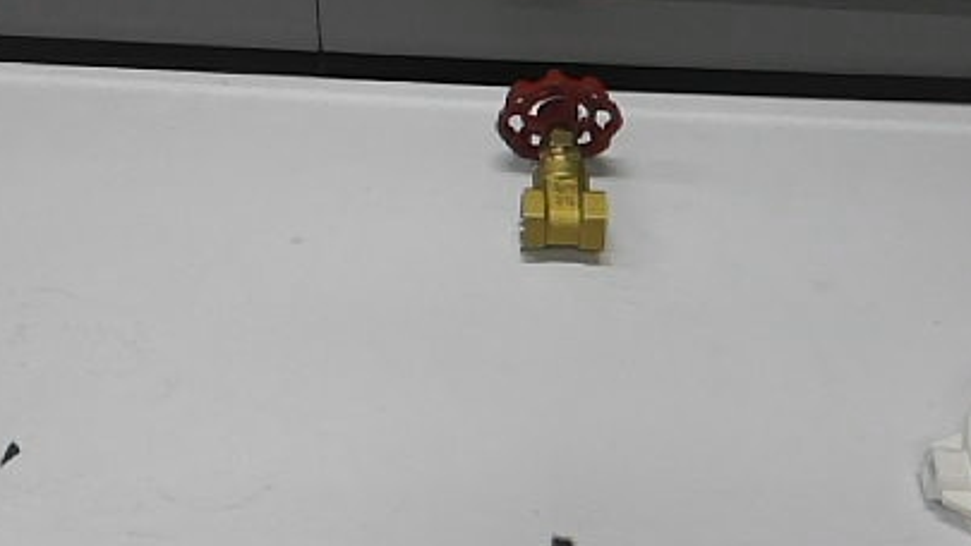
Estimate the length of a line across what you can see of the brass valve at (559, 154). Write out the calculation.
Physical span ≈ 7.3 cm
Edge pixels: (556, 248), (562, 74)
Span in pixels = √((562 − 556)² + (248 − 74)²) = 174 px
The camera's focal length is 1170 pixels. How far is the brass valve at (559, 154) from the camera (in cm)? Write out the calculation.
Depth = focal length × physical span / span in pixels = 1170 × 7.3 / 174 = 49.1 cm
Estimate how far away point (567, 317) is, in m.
0.455
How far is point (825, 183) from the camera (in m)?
0.524
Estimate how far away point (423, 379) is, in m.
0.427
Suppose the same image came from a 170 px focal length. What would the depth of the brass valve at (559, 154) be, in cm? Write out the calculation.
Depth = focal length × physical span / span in pixels = 170 × 7.3 / 174 = 7.1 cm
